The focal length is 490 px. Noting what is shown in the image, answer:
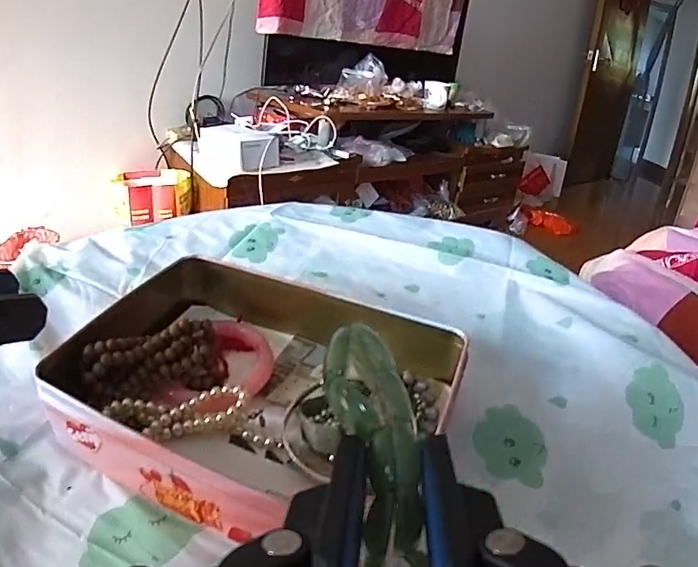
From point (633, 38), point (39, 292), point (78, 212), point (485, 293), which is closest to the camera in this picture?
point (39, 292)

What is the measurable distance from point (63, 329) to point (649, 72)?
4552mm

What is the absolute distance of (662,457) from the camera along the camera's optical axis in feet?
0.783

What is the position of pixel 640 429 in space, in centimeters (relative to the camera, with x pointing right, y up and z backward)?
(18.7, -9.1, -26.1)

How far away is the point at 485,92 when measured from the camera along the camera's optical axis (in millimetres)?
2270

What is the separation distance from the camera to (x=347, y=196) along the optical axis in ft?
5.055

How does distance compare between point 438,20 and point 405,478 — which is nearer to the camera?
point 405,478

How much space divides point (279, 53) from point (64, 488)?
1540mm

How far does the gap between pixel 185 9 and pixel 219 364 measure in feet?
4.819

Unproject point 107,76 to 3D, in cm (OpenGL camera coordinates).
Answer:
(-75.8, 65.6, -128.3)

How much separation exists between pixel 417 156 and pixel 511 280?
1372 mm

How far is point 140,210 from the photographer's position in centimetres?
134.6

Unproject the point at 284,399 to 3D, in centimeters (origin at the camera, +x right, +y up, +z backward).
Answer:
(-3.8, -6.6, -27.3)

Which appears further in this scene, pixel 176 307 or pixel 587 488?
pixel 176 307

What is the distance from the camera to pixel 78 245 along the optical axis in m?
0.400

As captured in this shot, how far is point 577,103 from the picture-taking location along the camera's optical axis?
110.80 inches

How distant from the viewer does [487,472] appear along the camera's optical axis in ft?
0.768

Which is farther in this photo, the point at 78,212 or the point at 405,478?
the point at 78,212

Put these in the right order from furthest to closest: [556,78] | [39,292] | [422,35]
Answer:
[556,78] → [422,35] → [39,292]

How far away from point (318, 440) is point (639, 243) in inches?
39.07

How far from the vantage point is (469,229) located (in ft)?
1.634

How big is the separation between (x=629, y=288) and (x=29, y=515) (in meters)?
0.648

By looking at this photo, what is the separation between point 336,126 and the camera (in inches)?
56.04
